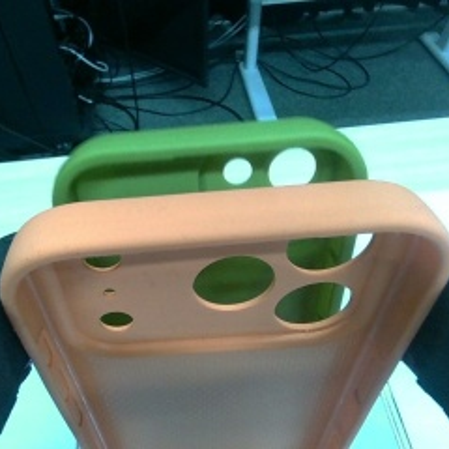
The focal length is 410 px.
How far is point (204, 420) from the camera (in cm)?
12.2
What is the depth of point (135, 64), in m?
1.519
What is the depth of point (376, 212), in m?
0.065
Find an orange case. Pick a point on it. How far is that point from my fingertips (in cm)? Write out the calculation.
Where the fingertips would meet: at (208, 251), depth ≈ 11.4 cm
Orange case: at (178, 369), depth ≈ 9.6 cm
Ahead = object depth − fingertip depth = 9.6 − 11.4 = -1.8 cm
Right of the fingertips ≈ -0.9 cm
Down from the fingertips ≈ 2.7 cm
Straight-line distance = √(ahead² + right² + down²) = √((-1.8)² + (-0.9)² + 2.7²) = 3.4 cm
